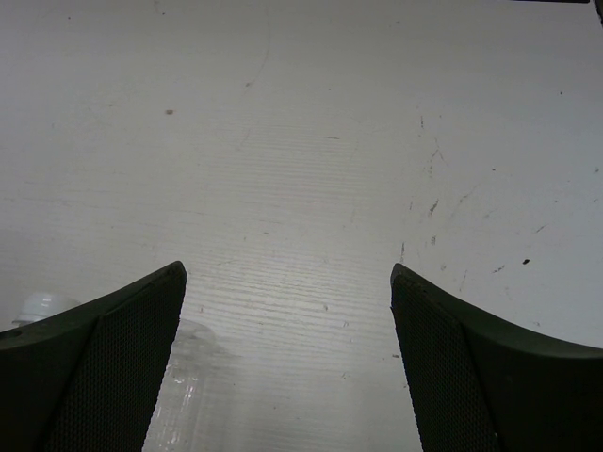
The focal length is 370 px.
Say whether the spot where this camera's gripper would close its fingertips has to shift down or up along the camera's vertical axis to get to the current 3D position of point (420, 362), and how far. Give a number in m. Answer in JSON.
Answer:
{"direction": "down", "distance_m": 0.022}

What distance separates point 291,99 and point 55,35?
0.262 meters

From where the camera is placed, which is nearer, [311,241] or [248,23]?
[311,241]

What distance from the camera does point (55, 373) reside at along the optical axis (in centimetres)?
7.3

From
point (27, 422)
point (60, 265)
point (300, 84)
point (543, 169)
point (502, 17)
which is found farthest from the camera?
point (502, 17)

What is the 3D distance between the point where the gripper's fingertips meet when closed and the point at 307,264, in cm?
10.4

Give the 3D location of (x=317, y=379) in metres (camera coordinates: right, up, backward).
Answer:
(0.010, -0.088, -0.220)

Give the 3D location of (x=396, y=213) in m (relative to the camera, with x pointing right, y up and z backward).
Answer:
(0.068, 0.013, -0.268)

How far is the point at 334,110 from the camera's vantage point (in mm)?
314

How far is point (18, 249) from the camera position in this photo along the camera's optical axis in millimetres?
265

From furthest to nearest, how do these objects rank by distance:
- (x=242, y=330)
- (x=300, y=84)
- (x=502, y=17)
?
1. (x=502, y=17)
2. (x=300, y=84)
3. (x=242, y=330)

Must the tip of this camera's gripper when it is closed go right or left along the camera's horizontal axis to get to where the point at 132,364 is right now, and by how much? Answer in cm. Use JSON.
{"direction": "left", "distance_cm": 4.2}

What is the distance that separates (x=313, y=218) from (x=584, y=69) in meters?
0.287

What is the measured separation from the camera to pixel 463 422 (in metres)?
0.081

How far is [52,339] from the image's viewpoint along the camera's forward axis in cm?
7.4

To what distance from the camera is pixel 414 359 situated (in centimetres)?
11.6

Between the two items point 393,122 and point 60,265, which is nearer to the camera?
point 60,265

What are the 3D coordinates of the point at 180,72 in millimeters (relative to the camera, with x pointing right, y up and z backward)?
(-113, 149, -341)

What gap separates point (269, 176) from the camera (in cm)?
28.6

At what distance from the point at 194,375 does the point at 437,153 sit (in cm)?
23.8

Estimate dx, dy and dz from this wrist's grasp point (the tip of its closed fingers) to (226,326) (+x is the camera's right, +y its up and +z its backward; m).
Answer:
(-0.042, -0.044, -0.086)

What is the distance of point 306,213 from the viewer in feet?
0.887

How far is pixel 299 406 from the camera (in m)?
0.214

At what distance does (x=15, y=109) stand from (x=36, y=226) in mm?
133

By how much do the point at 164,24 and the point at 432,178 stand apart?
0.310 metres

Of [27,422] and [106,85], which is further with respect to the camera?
[106,85]

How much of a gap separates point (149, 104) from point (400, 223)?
0.789 ft
